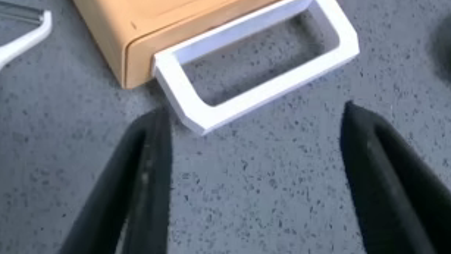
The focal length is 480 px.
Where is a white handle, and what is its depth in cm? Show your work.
Pixel: (201, 115)
Edges: (240, 18), (274, 97)
Apparent size = √((274 − 240)² + (97 − 18)²) = 86 px
Physical size ≈ 5.8 cm
Depth = focal length × physical size / apparent size = 480 × 5.8 / 86 = 32.4 cm
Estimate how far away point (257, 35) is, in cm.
37.9
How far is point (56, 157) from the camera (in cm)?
32.1
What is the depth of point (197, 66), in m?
0.361
